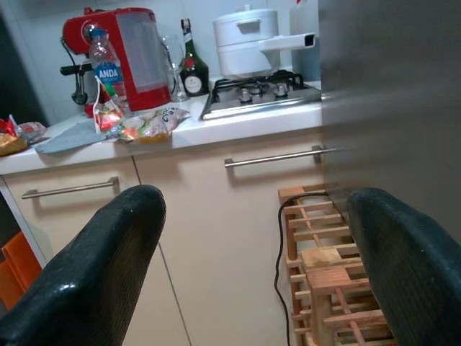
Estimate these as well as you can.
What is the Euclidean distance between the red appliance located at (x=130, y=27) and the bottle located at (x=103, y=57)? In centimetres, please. approximately 22.0 centimetres
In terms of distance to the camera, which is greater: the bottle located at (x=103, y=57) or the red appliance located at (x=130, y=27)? the red appliance
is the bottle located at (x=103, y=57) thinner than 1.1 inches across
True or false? false
